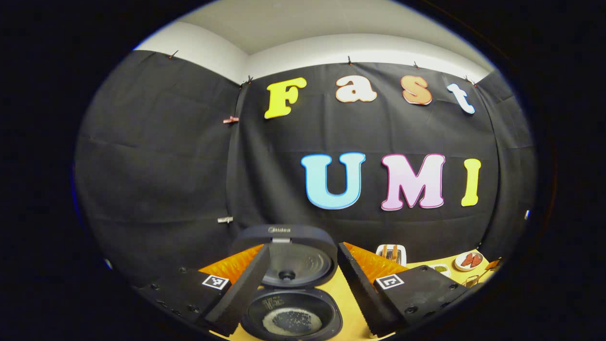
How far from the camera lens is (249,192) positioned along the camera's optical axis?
93.1 centimetres

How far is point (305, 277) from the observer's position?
28.5cm

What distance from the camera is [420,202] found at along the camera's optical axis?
1.917ft

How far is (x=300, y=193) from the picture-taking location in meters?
0.817

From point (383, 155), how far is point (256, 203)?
0.782 meters

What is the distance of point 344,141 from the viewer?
77.4cm

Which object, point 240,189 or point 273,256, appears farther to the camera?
point 240,189

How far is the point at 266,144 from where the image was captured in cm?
94.9

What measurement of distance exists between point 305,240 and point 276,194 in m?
0.646

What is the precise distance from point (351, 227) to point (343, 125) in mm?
603

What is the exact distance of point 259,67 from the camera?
1146 millimetres

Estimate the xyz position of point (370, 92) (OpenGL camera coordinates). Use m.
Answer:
(0.396, 0.522, -0.740)

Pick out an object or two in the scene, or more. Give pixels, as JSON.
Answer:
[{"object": "rice cooker", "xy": [289, 312]}]

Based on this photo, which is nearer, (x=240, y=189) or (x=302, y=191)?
(x=302, y=191)

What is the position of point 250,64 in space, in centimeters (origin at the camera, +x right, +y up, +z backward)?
(-56.5, 129.3, -121.7)

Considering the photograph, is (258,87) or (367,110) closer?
(367,110)

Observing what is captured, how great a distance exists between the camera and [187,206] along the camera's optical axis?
64.0cm

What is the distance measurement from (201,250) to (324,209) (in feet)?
2.530
